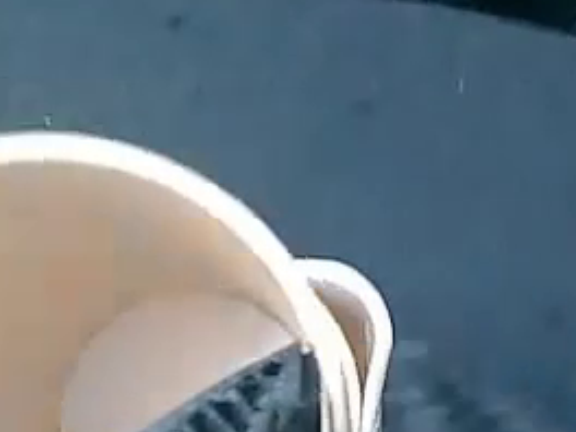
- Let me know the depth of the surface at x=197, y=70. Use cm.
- It's roughly 42.1 cm from the lens.
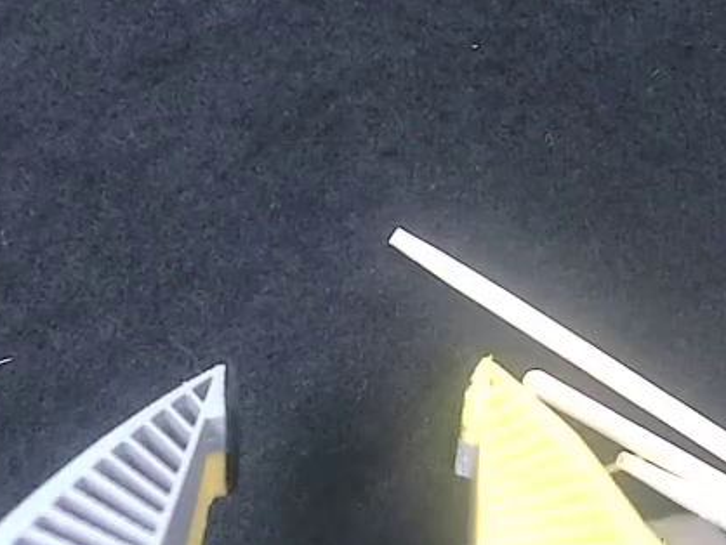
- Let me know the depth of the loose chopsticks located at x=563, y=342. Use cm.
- It's roughly 18.4 cm from the lens.
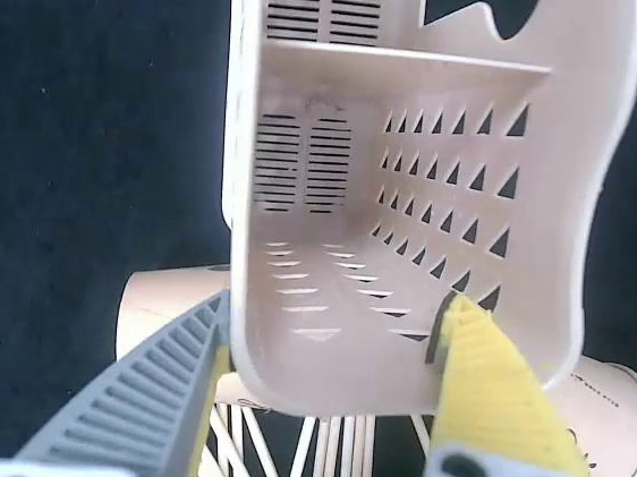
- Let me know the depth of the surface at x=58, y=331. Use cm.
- It's roughly 25.0 cm from the lens.
